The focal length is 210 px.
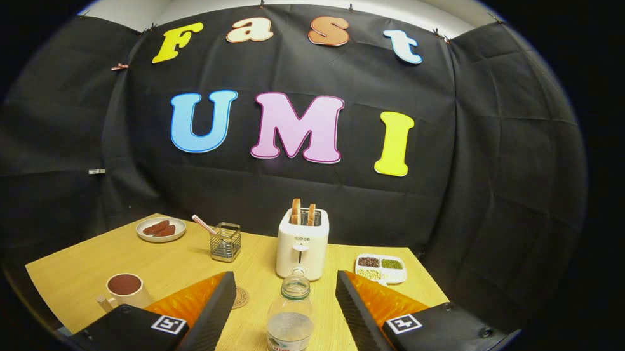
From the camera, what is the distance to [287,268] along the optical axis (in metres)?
0.479

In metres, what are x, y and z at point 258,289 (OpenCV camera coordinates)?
(-0.123, 0.313, 0.415)

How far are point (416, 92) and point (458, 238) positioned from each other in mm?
764

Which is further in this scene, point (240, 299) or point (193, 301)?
point (240, 299)

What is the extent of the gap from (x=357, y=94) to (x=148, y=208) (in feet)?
3.952

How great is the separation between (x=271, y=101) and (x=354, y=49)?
1.637 feet

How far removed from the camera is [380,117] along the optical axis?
80.5cm

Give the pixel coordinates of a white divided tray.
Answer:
(382, 268)

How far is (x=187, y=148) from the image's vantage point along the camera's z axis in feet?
2.546

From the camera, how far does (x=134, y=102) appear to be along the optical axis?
2.484 feet

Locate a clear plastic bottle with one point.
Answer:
(289, 322)

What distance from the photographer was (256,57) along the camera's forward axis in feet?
2.525

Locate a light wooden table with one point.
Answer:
[80,271]

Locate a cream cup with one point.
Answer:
(124, 290)

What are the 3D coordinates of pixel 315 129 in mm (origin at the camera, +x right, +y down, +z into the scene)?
(16, -204, 791)

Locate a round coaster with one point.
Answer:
(240, 298)

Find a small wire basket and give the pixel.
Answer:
(225, 242)

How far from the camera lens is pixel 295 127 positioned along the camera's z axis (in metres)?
0.786

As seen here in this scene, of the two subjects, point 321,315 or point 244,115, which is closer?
point 321,315

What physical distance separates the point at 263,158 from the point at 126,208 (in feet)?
2.991

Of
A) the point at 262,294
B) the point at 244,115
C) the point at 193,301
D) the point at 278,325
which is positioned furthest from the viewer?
the point at 244,115

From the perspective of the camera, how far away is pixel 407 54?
31.41 inches

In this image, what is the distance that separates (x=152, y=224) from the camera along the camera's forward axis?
0.620 m
